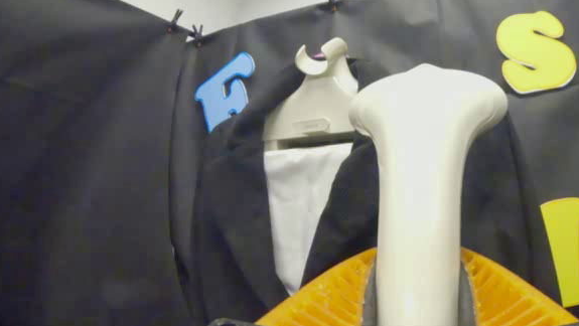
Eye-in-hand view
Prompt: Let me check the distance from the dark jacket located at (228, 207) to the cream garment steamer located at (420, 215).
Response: roughly 27.7 cm

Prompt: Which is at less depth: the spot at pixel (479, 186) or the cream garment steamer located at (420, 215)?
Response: the cream garment steamer located at (420, 215)

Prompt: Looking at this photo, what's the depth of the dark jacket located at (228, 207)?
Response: roughly 35.9 cm

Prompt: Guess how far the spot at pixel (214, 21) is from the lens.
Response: roughly 167.0 cm

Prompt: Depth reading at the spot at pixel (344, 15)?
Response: roughly 90.1 cm

